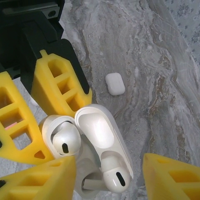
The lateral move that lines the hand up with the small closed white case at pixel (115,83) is 2.0 centimetres right.
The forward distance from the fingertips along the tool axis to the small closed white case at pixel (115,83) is 32.3 centimetres.
